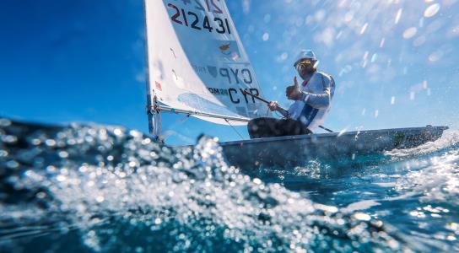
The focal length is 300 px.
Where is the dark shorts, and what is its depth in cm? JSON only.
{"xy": [275, 127], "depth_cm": 411.8}
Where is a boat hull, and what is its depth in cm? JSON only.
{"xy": [324, 147], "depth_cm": 348.3}
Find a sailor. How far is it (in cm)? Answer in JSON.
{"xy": [302, 104], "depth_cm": 407.0}
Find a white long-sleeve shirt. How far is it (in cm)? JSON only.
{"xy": [314, 100], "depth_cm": 376.0}
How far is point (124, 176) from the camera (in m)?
1.730
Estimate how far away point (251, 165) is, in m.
3.113
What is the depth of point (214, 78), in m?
5.692
